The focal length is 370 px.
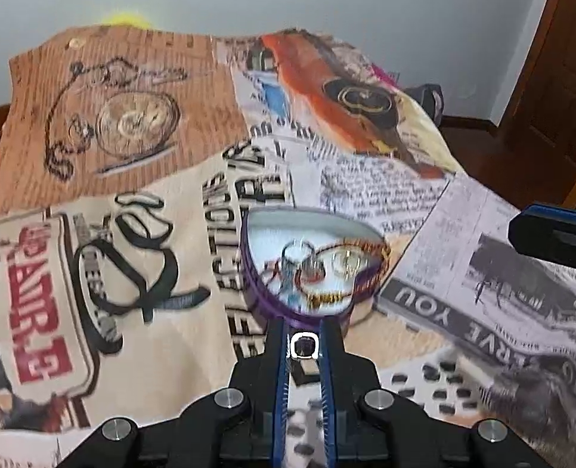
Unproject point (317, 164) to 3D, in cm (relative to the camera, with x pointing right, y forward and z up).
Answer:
(2.8, 34.5, 6.7)

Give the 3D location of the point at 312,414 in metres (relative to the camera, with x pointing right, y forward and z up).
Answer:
(0.012, 0.174, -0.094)

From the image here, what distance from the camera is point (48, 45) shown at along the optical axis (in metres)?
0.47

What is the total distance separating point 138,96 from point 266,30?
3.281ft

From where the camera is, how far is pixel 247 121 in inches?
18.95

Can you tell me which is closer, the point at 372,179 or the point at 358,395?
the point at 358,395

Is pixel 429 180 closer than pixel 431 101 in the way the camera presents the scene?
Yes

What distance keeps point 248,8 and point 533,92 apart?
158.0cm

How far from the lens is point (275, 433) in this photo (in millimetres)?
73

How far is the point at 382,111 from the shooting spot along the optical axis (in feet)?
2.16

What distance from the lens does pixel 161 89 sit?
52.1 cm

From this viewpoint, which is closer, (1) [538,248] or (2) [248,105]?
(1) [538,248]

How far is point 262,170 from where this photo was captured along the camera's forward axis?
325 millimetres

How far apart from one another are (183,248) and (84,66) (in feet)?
1.42

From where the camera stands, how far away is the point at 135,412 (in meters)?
0.17

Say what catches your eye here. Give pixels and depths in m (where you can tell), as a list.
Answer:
- square-faced ring (304,347)
- bed (163,269): 0.237 m

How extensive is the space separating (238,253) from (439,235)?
0.18 m

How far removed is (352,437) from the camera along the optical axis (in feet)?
0.23
